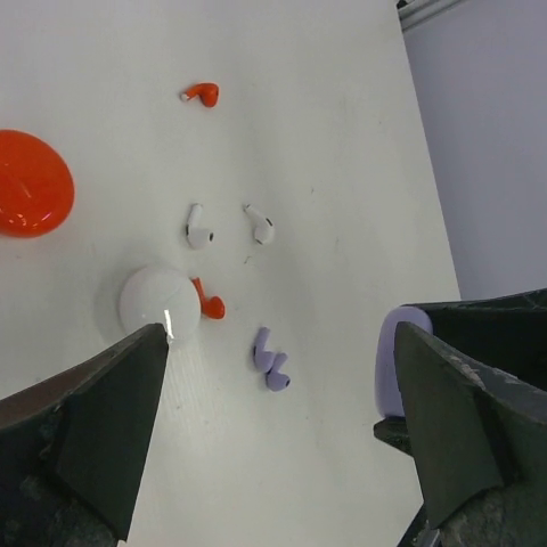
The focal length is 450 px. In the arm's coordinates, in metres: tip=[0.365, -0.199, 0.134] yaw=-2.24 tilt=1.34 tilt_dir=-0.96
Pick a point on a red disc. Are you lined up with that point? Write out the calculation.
Red disc: at (13, 182)
Spot straight below the gripper: (89, 361)
Gap right in the image: about -0.057 m
Gap up in the image: about 0.069 m
Image right, in the arm's axes = (cos(yaw), sin(yaw)) = (cos(-2.24), sin(-2.24)) = (-0.620, -0.784)
Image up, in the arm's axes = (-sin(yaw), cos(yaw)) = (0.784, -0.620)
Move = gap right * image right + gap up * image up = -0.057 * (-0.620, -0.784) + 0.069 * (0.784, -0.620) = (0.089, 0.002) m
Goal = tip + move = (0.365, -0.199) + (0.089, 0.002) = (0.454, -0.197) m
Distance to move = sqrt(0.089^2 + 0.002^2) = 0.089 m
Lined up (within 0.02 m)? 0.089 >= 0.02, so no
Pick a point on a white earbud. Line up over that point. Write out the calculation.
White earbud: at (263, 233)
Spot straight below the gripper: (89, 361)
Gap right in the image: about 0.119 m
Gap up in the image: about 0.108 m
Image right, in the arm's axes = (cos(yaw), sin(yaw)) = (cos(-2.24), sin(-2.24)) = (-0.620, -0.784)
Image up, in the arm's axes = (-sin(yaw), cos(yaw)) = (0.784, -0.620)
Move = gap right * image right + gap up * image up = 0.119 * (-0.620, -0.784) + 0.108 * (0.784, -0.620) = (0.011, -0.160) m
Goal = tip + move = (0.365, -0.199) + (0.011, -0.160) = (0.376, -0.359) m
Distance to move = sqrt(0.011^2 + (-0.160)^2) = 0.160 m
Already lined up (within 0.02 m)? 0.160 >= 0.02, so no
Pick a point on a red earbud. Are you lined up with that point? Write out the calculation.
Red earbud: at (213, 307)
Spot straight below the gripper: (89, 361)
Gap right in the image: about 0.073 m
Gap up in the image: about 0.041 m
Image right, in the arm's axes = (cos(yaw), sin(yaw)) = (cos(-2.24), sin(-2.24)) = (-0.620, -0.784)
Image up, in the arm's axes = (-sin(yaw), cos(yaw)) = (0.784, -0.620)
Move = gap right * image right + gap up * image up = 0.073 * (-0.620, -0.784) + 0.041 * (0.784, -0.620) = (-0.013, -0.083) m
Goal = tip + move = (0.365, -0.199) + (-0.013, -0.083) = (0.352, -0.282) m
Distance to move = sqrt((-0.013)^2 + (-0.083)^2) = 0.084 m
Lined up (within 0.02 m)? 0.084 >= 0.02, so no
